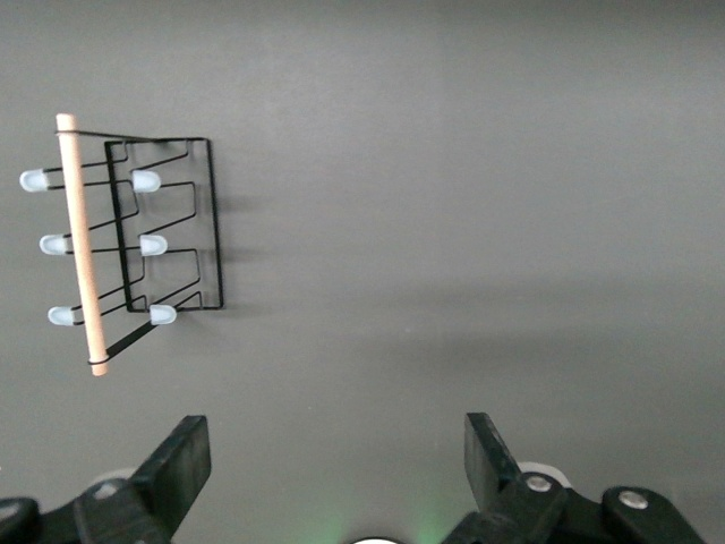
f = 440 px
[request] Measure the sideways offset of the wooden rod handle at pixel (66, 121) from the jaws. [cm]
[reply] 24.1 left
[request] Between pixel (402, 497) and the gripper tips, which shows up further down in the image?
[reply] pixel (402, 497)
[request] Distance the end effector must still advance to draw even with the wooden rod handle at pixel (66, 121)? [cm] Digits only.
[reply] 21.6
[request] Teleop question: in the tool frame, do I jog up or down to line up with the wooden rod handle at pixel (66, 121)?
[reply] up
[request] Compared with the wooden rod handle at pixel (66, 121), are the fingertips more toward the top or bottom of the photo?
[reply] bottom
